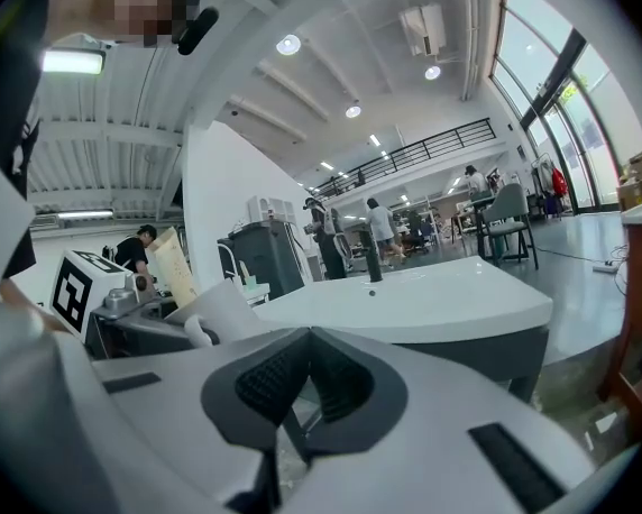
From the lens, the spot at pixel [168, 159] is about 178 cm away.
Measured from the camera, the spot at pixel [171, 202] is 269 cm away.
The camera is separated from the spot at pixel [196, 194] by 135 cm.
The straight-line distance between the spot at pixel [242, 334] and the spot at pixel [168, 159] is 316 cm.
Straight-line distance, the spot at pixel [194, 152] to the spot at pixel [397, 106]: 705 cm.
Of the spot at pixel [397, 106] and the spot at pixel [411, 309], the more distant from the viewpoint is the spot at pixel [397, 106].
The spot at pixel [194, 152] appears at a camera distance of 134 cm.
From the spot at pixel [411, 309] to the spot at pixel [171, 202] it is 423 cm.
